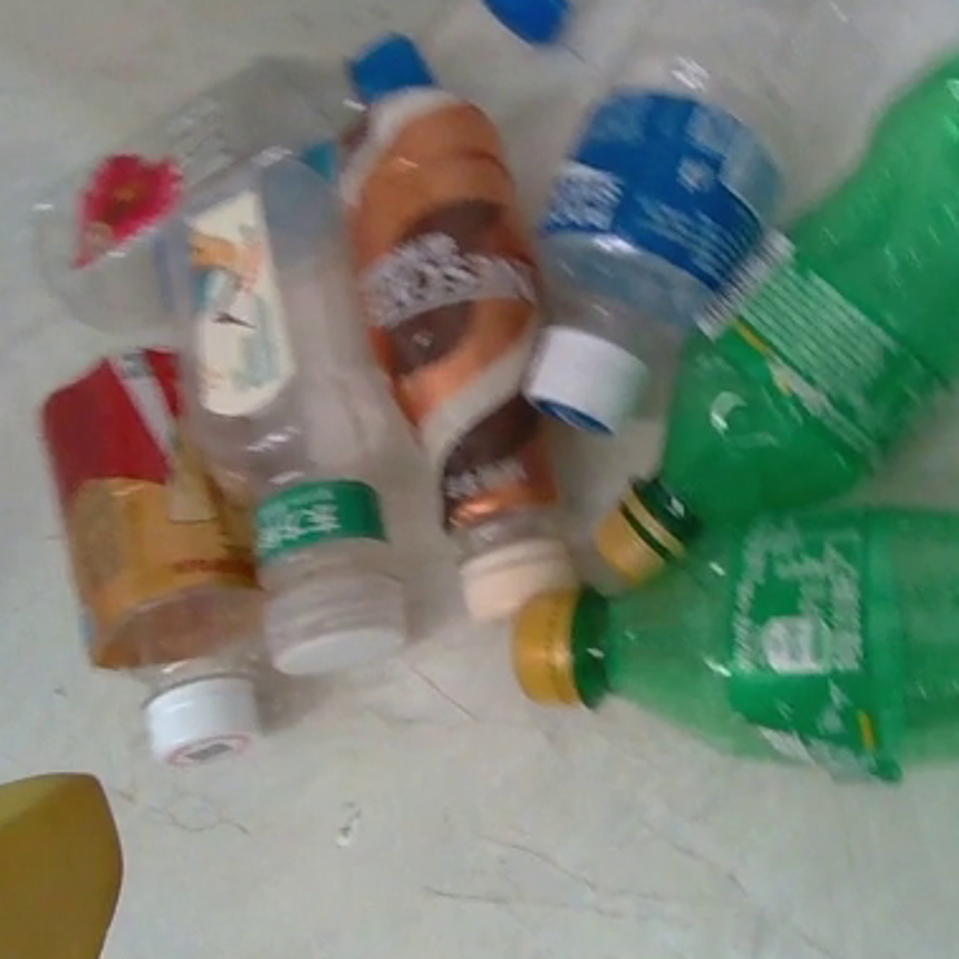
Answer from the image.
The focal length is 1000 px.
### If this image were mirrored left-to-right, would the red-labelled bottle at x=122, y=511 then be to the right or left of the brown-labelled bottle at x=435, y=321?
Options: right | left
right

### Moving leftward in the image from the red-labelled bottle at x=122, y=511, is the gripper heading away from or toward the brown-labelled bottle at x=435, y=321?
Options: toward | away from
away from

